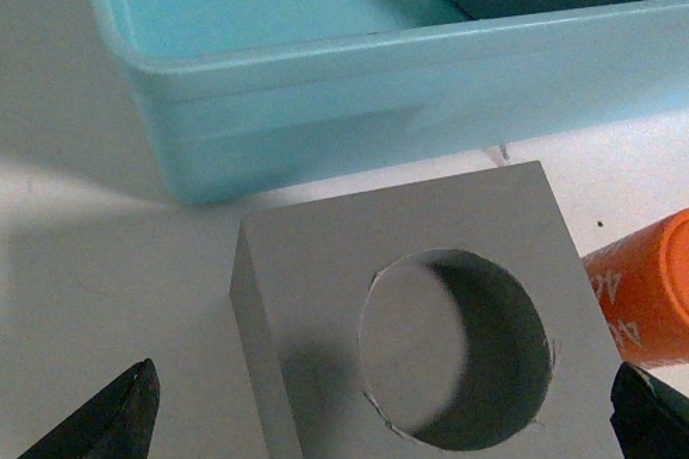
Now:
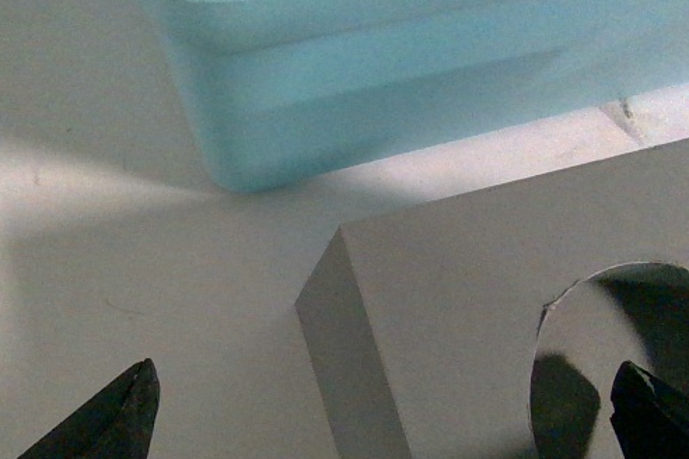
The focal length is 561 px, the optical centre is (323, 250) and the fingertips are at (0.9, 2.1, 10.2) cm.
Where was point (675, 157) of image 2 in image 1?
[477, 181]
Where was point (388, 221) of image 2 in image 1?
[277, 213]
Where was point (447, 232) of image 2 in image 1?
[315, 221]
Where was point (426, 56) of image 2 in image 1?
[323, 108]
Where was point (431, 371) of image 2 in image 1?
[295, 306]
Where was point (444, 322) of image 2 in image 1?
[307, 277]
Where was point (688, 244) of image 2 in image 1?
[478, 238]
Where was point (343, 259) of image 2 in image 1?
[243, 236]
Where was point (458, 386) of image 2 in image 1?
[312, 318]
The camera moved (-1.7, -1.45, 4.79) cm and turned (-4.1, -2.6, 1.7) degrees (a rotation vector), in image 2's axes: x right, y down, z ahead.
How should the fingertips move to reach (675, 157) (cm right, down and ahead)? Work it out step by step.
Same point in image 1: (477, 181)
Lens distortion: small
With the camera's turn undone = (477, 181) rotated by (4.1, 2.6, -1.7) degrees = (504, 134)
Parallax in x = 504 - 675 = -171 px
Pixels from centre = 504 - 323 = 181 px
Depth = (focal length × move right - pixels from centre × move ahead) / parallax = (561 × (-1.7) - 181 × 4.79) / (-171) = (-953.7 - 866.99) / (-171) = -1820.69 / (-171) = 10.6 cm
Right of the camera = (x - centre x) × depth / focal length = (675 - 323) × 10.6 / 561 = 6.7 cm
Down from the camera = (y - centre y) × depth / focal length = (157 - 250) × 10.6 / 561 = -1.8 cm
From the fingertips = (right, down, depth) - fingertips = (6.7, -1.8, 10.6) - (0.9, 2.1, 10.2) = (5.8, -3.9, 0.4) cm
Between the fingers? no
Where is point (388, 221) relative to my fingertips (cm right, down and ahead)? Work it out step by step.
Same point in image 1: (277, 213)
Lens distortion: small
With the camera's turn undone = (277, 213) rotated by (4.1, 2.6, -1.7) degrees = (301, 174)
Parallax in x = 301 - 388 = -87 px
Pixels from centre = 301 - 323 = -22 px
Depth = (focal length × move right - pixels from centre × move ahead) / parallax = (561 × (-1.7) - (-22) × 4.79) / (-87) = (-953.7 - (-105.38)) / (-87) = -848.32 / (-87) = 9.8 cm
Right of the camera = (x - centre x) × depth / focal length = (388 - 323) × 9.8 / 561 = 1.1 cm
Down from the camera = (y - centre y) × depth / focal length = (221 - 250) × 9.8 / 561 = -0.5 cm
From the fingertips = (right, down, depth) - fingertips = (1.1, -0.5, 9.8) - (0.9, 2.1, 10.2) = (0.2, -2.6, -0.4) cm
Between the fingers? no
